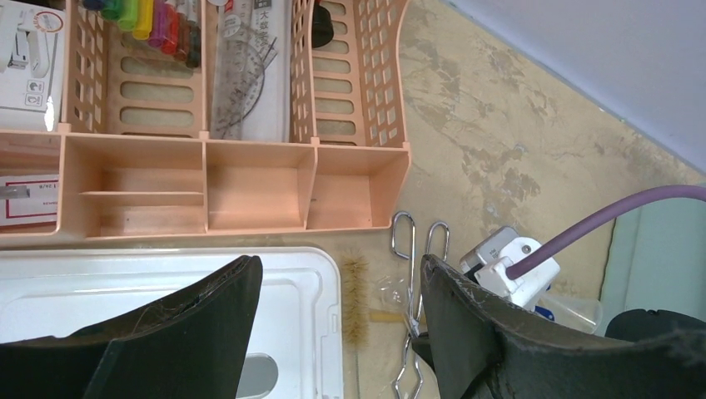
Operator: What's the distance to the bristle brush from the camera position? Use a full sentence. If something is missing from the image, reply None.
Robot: Looking through the camera, the bristle brush is about 0.356 m away.
